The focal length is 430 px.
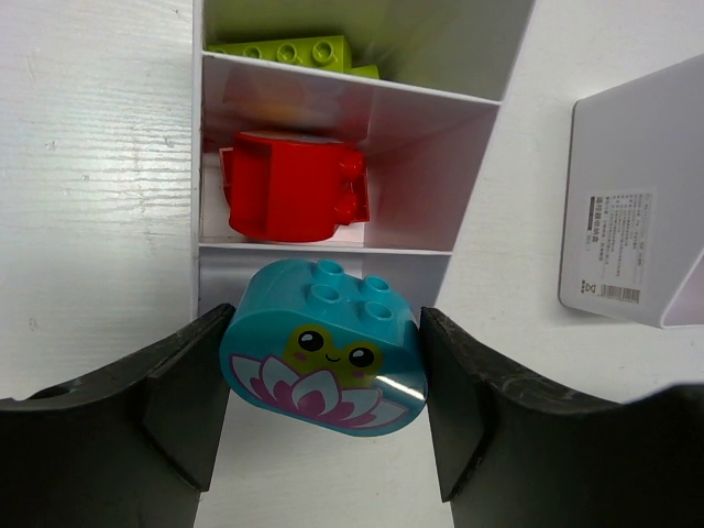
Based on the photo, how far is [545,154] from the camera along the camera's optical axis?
11.22 inches

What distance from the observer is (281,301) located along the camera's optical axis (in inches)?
4.51

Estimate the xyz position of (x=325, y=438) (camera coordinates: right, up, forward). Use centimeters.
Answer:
(-1.1, -10.0, 25.3)

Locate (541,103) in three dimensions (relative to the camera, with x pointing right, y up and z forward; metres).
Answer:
(0.130, 0.108, 0.281)

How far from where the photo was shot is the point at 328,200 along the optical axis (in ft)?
0.482

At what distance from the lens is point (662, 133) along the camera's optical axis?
23.1cm

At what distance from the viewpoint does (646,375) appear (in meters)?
0.334

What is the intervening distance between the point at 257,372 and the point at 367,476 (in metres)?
0.180

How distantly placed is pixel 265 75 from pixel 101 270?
5.57 inches

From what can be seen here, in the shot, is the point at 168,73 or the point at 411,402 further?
the point at 168,73

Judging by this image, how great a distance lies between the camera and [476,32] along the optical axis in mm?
148

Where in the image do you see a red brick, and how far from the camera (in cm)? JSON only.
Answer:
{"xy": [292, 188], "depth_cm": 13.7}

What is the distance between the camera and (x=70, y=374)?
20.8 cm

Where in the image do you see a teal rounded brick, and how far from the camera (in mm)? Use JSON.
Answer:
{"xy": [322, 351], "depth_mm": 114}

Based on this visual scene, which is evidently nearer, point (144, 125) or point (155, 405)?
point (155, 405)

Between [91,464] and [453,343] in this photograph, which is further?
[453,343]

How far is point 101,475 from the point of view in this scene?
0.218ft

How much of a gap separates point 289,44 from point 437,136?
7.6cm

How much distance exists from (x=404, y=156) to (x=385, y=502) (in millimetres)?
210
